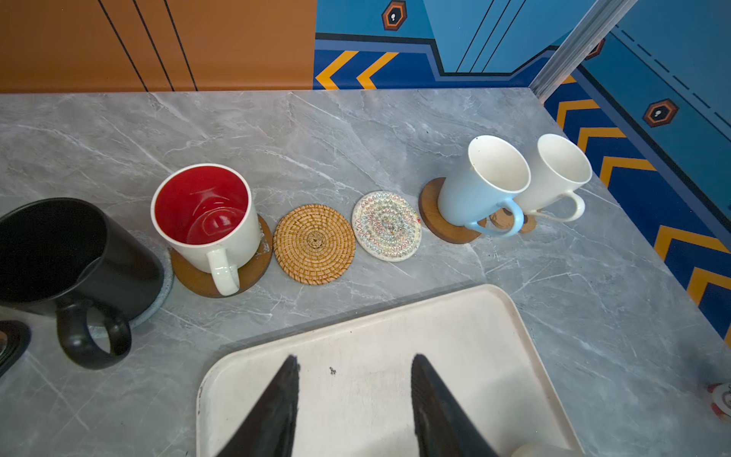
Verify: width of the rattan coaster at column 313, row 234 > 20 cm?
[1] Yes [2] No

2

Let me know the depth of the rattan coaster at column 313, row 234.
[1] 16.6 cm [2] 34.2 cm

2

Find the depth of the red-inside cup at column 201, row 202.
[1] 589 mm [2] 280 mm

2

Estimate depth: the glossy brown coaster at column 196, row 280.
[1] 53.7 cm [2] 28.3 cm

2

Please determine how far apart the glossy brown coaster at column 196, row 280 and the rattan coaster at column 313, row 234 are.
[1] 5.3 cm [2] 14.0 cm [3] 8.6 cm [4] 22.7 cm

2

